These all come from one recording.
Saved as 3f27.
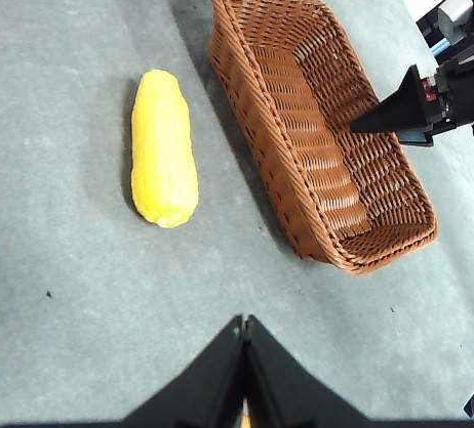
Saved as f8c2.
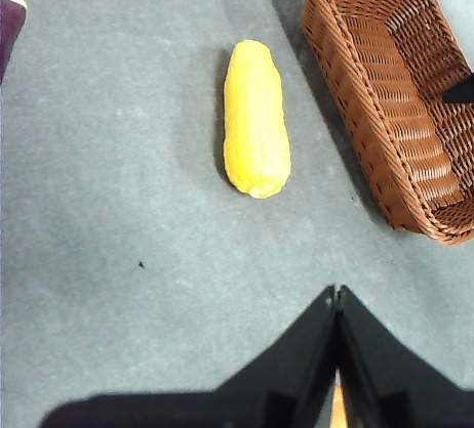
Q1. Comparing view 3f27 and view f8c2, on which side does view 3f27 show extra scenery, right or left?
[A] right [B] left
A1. A

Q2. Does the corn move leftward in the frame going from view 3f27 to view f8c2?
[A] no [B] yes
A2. A

